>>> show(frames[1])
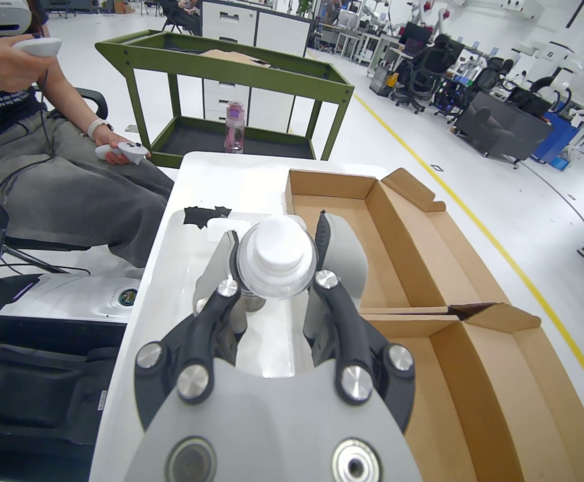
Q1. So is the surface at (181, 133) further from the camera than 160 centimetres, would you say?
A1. No.

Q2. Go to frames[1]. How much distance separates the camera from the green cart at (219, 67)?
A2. 58.7 centimetres.

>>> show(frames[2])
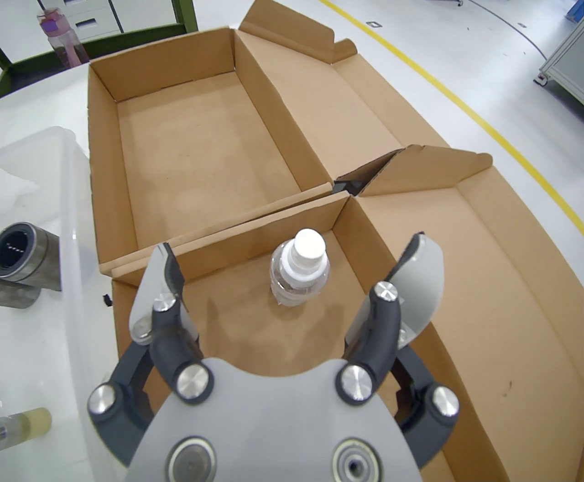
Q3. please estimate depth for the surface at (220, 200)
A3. 27.1 centimetres.

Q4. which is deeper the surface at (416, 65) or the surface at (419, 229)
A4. The surface at (416, 65).

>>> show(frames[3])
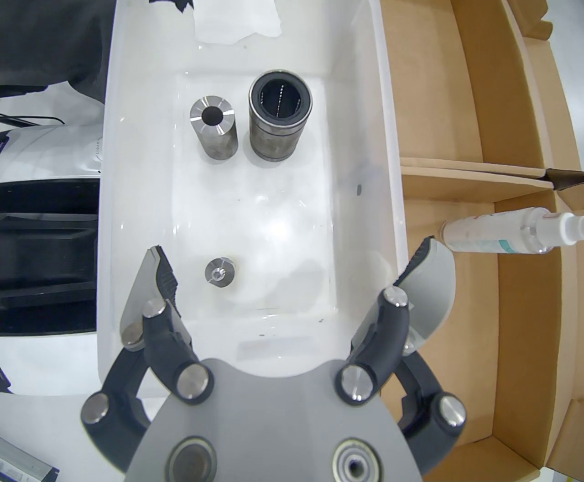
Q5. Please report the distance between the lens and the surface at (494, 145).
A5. 25.9 centimetres.

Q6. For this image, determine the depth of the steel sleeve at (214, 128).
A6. 18.5 centimetres.

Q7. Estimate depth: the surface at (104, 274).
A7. 12.5 centimetres.

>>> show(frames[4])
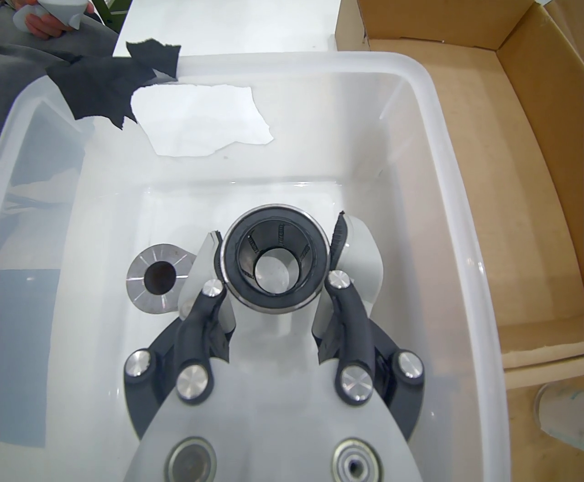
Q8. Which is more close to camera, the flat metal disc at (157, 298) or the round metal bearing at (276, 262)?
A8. The flat metal disc.

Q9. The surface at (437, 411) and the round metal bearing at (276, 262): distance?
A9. 12.2 centimetres.

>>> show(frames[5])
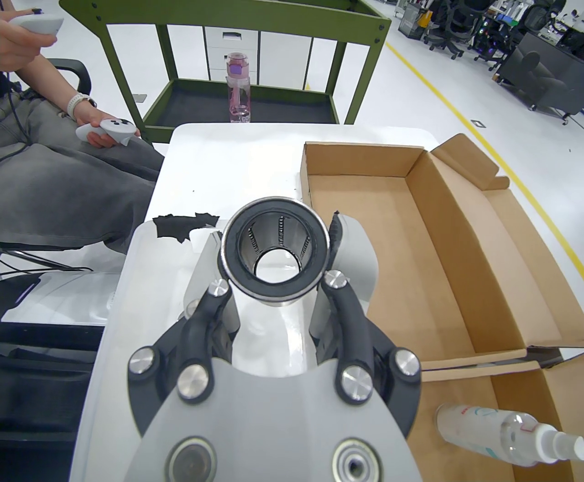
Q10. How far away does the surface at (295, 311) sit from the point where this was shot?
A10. 28.0 centimetres.

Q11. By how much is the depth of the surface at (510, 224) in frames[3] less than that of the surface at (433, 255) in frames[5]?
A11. 15.0 centimetres.

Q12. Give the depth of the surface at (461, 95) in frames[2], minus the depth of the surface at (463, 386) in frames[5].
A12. 117.4 centimetres.

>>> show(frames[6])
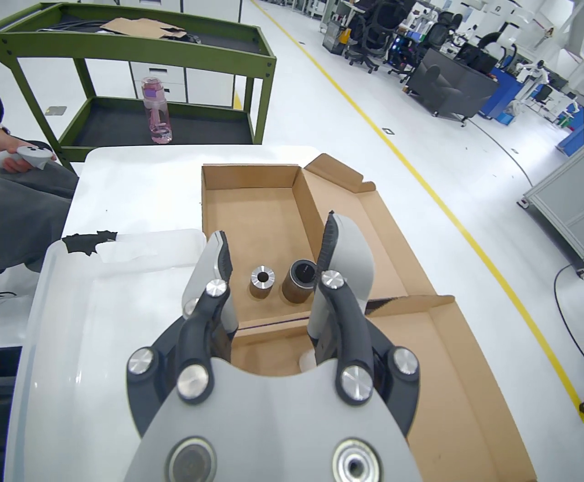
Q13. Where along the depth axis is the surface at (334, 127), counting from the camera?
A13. 205.3 centimetres.

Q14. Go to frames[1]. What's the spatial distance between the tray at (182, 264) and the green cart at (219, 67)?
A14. 55.7 centimetres.

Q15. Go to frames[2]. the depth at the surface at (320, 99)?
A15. 29.2 centimetres.

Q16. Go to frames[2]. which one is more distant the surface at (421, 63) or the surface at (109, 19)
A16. The surface at (421, 63).

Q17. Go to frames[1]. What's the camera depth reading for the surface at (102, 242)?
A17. 54.1 centimetres.

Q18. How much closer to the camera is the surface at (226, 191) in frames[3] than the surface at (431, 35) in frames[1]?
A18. 337.6 centimetres.

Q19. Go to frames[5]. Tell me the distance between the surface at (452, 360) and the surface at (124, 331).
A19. 30.9 centimetres.

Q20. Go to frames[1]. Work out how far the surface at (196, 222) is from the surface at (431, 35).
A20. 560.3 centimetres.

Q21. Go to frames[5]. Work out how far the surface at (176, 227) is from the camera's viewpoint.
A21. 23.0 centimetres.

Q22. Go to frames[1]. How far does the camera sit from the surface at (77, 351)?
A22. 55.0 centimetres.

